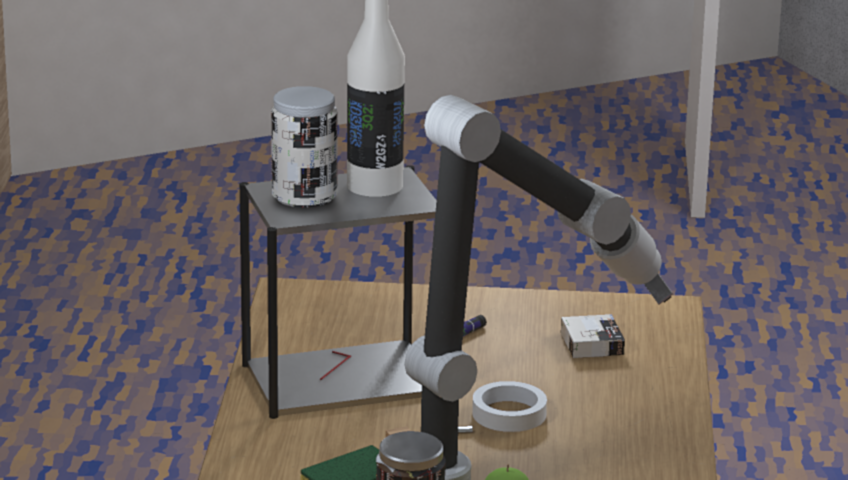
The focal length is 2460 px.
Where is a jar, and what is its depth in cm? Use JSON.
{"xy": [410, 457], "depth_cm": 293.4}
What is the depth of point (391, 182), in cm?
329.1
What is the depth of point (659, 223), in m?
5.73
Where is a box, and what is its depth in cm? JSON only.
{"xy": [592, 336], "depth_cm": 348.0}
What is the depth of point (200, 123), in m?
6.10
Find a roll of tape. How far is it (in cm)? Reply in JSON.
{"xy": [506, 417], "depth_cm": 326.3}
